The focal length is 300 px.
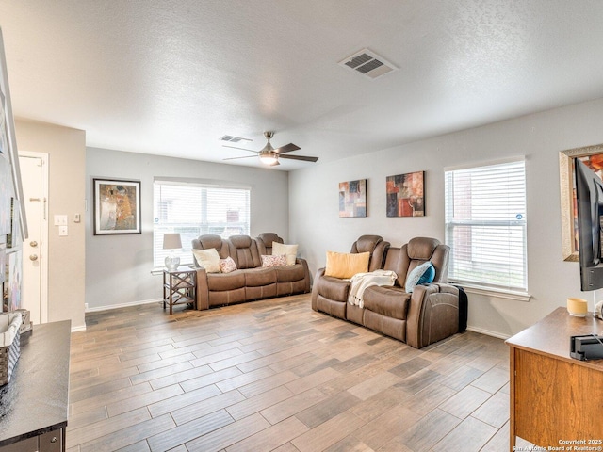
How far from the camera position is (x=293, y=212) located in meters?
6.99

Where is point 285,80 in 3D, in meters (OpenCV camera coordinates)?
(-0.13, -1.24, 2.58)

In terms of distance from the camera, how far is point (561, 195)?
316 cm

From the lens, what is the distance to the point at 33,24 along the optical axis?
1830 mm

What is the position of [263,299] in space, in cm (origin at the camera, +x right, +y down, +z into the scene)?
(-68, 132, 539)

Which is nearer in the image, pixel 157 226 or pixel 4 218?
pixel 4 218

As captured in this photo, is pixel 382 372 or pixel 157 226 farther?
pixel 157 226

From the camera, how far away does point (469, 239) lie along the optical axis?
155 inches

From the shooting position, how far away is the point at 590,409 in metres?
1.40

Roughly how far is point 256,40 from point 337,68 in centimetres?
68

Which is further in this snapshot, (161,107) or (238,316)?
(238,316)

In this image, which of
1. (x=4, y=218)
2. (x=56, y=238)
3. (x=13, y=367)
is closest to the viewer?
(x=13, y=367)

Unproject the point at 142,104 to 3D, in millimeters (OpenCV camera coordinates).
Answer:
(-1603, -1232, 3057)

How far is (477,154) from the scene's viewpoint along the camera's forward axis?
3.81 meters

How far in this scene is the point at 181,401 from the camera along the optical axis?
7.57ft

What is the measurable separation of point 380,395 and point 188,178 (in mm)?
4881

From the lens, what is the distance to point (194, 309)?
189 inches

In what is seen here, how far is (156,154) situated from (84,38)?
11.7 feet

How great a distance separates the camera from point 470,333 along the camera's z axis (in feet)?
12.3

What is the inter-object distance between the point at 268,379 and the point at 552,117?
3.92 metres

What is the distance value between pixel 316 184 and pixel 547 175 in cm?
388

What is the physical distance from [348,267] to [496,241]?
1.96m

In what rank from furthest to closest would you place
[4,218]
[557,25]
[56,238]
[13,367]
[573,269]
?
[56,238], [573,269], [557,25], [4,218], [13,367]
